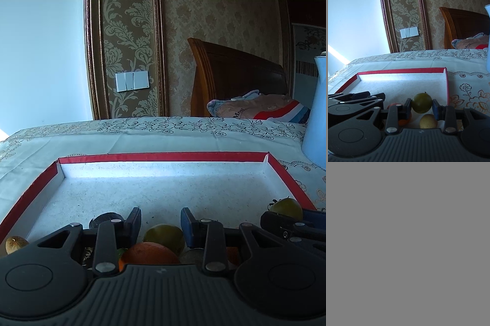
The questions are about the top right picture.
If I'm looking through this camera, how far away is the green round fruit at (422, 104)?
approximately 129 millimeters

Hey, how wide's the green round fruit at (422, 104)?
approximately 30 millimeters

